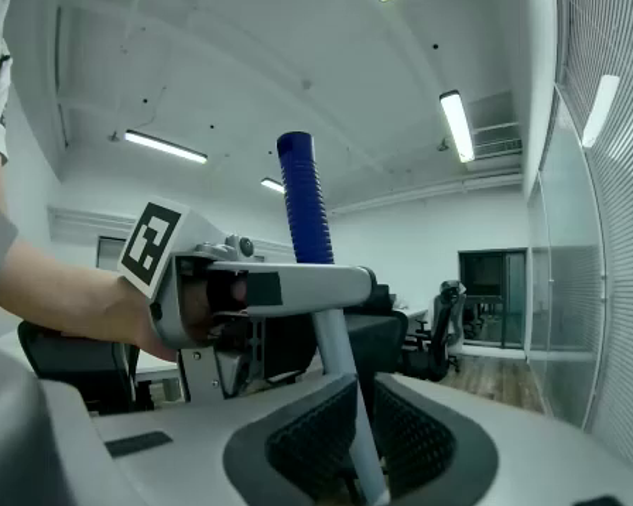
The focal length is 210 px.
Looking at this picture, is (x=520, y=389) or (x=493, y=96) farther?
(x=493, y=96)

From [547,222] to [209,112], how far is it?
15.462 ft

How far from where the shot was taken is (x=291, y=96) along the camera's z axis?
8.875 feet

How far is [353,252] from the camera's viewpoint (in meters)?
5.033

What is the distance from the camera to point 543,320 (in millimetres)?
1619

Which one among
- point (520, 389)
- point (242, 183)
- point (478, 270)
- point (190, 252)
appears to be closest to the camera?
point (190, 252)

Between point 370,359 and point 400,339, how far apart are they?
0.222m

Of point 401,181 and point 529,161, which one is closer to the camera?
point 529,161

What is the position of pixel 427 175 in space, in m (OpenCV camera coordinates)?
(2.126, -1.582, 3.752)

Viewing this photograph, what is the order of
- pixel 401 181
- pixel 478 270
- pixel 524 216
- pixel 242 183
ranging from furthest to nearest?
pixel 242 183
pixel 401 181
pixel 478 270
pixel 524 216

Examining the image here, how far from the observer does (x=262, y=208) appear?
5.345m

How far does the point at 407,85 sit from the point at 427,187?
6.359 ft

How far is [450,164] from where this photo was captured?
3.418 meters

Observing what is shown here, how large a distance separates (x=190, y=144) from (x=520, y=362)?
22.646 feet

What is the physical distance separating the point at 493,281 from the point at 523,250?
81.5 cm

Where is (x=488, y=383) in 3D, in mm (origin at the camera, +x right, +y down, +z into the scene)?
(2080, 1638, 1814)

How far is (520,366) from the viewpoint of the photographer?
2.039m

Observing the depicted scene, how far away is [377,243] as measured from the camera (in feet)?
15.111

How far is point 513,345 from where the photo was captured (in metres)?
2.675

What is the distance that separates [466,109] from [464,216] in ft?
6.173

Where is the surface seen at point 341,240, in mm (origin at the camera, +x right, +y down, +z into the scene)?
(611, -306, 5352)

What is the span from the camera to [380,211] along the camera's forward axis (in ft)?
15.170

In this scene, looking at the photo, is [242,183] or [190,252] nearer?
[190,252]
